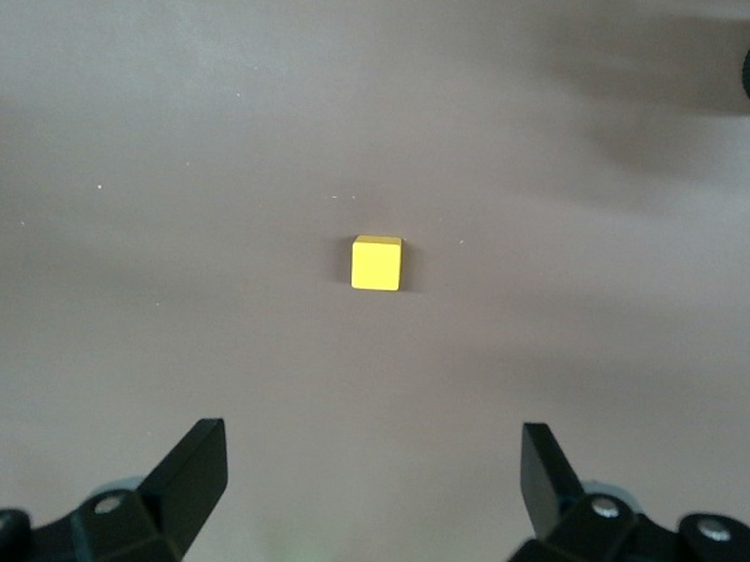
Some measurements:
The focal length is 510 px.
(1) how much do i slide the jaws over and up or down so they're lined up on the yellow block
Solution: Left 2.3 cm; up 1.3 cm.
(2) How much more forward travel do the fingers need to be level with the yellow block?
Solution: Approximately 36.1 cm.
